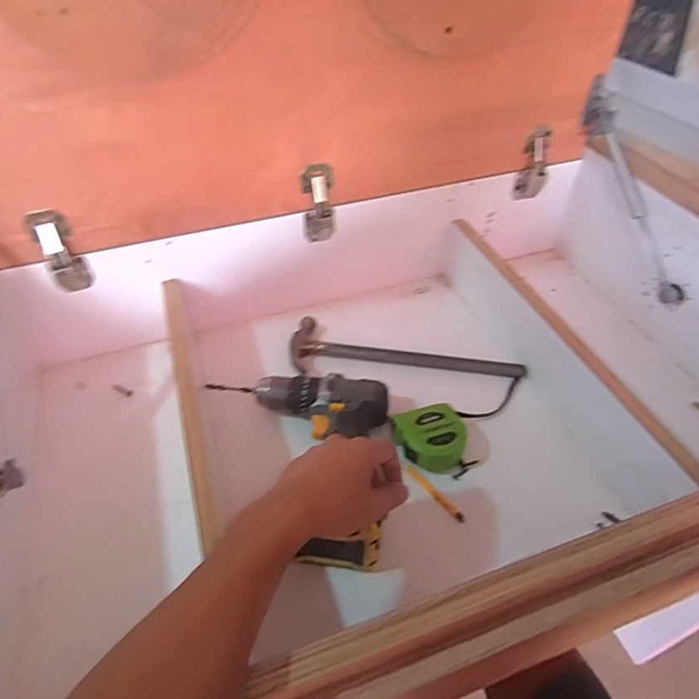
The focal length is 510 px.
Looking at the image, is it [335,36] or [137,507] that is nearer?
[335,36]

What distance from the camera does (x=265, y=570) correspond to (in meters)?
0.327

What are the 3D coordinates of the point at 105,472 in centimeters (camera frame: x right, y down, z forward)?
(-29.9, 15.1, 61.7)

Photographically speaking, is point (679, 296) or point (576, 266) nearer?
point (679, 296)

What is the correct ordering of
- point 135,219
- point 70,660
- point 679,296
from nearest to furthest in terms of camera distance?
point 70,660 < point 135,219 < point 679,296

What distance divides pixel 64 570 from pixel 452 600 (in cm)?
42.2

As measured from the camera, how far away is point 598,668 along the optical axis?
973mm

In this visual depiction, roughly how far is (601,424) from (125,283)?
0.612m

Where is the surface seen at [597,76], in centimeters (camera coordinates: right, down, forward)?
(32.9, -36.3, 67.6)

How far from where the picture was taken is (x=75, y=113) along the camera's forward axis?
1.639 ft

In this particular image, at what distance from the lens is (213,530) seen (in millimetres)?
438

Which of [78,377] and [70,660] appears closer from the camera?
[70,660]

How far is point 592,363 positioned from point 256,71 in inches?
18.83

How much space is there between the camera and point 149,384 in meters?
0.669

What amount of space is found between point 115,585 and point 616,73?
2.821 metres

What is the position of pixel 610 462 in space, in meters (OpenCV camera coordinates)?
(0.295, 0.128, 0.575)

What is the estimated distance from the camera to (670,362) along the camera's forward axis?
69.7 centimetres

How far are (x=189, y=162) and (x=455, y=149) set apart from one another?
347mm

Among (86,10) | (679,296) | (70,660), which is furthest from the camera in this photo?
(679,296)

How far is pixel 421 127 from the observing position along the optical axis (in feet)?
2.115

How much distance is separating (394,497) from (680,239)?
0.510 m

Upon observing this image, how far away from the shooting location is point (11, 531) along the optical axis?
1.609 feet

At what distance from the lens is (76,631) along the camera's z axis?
20.23 inches
